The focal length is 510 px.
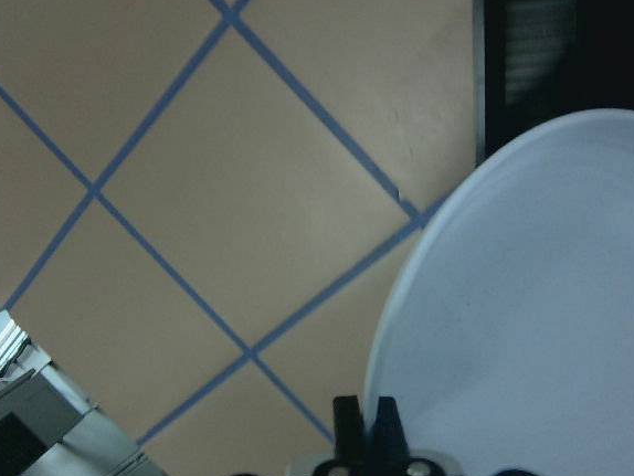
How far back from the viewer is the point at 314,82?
42.1 cm

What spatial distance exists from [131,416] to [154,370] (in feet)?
0.311

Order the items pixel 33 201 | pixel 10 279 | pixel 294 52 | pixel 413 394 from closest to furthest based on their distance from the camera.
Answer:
pixel 413 394 → pixel 294 52 → pixel 33 201 → pixel 10 279

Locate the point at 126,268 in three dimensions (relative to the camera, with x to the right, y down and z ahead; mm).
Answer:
(-203, 33, 548)

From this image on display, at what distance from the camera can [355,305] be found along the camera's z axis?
484 millimetres

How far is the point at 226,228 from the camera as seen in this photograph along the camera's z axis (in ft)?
1.623

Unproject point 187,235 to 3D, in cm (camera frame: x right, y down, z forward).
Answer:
(-12.9, -0.2, 51.0)

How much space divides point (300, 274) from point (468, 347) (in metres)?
0.279

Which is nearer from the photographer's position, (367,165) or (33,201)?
(367,165)

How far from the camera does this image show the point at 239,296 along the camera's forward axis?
1.694 feet

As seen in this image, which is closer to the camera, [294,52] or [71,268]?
[294,52]

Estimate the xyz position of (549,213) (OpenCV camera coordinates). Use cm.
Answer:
(9.7, -1.0, 21.1)

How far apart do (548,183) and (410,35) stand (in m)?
0.223

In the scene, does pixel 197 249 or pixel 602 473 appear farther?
pixel 197 249

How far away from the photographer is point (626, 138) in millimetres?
203

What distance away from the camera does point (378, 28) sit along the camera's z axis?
15.37 inches

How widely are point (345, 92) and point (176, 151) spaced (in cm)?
17.4

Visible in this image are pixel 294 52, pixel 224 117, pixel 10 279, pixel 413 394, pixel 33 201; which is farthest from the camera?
pixel 10 279

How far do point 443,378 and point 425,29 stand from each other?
27.1cm

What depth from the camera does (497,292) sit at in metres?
0.218

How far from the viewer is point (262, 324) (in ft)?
1.708

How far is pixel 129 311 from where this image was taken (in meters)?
0.570

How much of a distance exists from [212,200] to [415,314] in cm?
32.4
